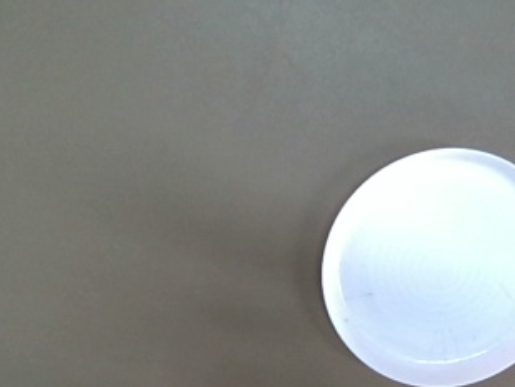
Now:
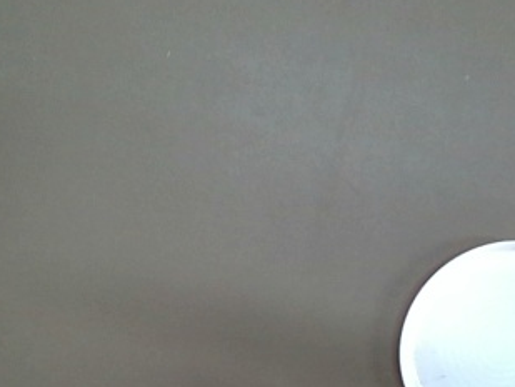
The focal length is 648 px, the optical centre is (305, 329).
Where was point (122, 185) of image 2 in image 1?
[22, 27]
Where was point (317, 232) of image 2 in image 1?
[245, 111]
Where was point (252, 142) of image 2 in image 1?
out of view
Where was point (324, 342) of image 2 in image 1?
[242, 240]
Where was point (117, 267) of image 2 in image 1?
[13, 125]
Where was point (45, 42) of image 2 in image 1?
out of view
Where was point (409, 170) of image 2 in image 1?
[358, 50]
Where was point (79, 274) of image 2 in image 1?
out of view
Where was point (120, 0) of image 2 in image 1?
out of view
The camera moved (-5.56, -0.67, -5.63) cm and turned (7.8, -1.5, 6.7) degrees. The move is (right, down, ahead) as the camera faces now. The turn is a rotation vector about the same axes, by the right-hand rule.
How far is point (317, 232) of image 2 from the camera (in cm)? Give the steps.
Same point in image 1: (245, 111)
Lens distortion: small
Corrected for the turn = (245, 111) rotated by (-7.8, 1.5, -6.7) degrees = (245, 213)
Shift in x = 245 - 317 = -72 px
Pixels from centre = 245 - 305 = -60 px
Depth = (focal length * move right - pixels from centre * move ahead) / shift = (648 * (-5.56) - (-60) * (-5.63)) / (-72) = (-3602.88 - 337.8) / (-72) = -3940.68 / (-72) = 54.7 cm
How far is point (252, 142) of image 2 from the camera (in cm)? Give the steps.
Same point in image 1: out of view, so can't triangulate
Depth ~ 53.0 cm
